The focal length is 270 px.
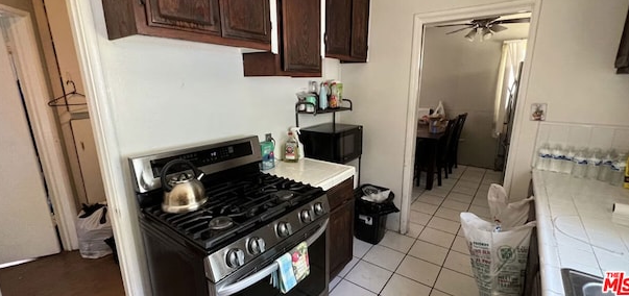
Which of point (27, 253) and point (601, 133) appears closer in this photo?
point (601, 133)

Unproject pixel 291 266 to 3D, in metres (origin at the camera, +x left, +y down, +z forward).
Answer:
(0.11, 0.54, 1.23)

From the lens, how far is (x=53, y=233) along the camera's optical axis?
232 cm

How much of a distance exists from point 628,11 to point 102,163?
289 cm

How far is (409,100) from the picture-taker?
7.72 ft

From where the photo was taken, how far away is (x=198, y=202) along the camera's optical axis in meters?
1.26

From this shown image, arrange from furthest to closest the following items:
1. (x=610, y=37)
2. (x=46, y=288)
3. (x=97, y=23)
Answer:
(x=46, y=288) → (x=610, y=37) → (x=97, y=23)

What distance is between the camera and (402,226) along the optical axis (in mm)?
2675

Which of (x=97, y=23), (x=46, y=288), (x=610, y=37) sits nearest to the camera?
(x=97, y=23)

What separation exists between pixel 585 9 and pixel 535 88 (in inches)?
19.5

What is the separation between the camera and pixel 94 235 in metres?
2.23

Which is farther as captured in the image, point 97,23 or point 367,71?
point 367,71

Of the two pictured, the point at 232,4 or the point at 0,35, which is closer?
the point at 232,4

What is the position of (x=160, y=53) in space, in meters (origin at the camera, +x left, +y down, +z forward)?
(0.80, -0.49, 1.37)

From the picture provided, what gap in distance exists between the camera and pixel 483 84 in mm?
4390

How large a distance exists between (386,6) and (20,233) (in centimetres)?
365

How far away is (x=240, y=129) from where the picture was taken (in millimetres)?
1856

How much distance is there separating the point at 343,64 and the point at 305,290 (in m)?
2.01

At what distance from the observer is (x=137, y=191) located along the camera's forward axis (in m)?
1.28

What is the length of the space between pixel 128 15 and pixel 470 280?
2.63m

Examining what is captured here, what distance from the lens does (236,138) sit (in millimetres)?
1825

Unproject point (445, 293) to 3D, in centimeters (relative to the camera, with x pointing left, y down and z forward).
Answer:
(-93, 103, 193)

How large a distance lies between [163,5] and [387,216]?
8.05 ft
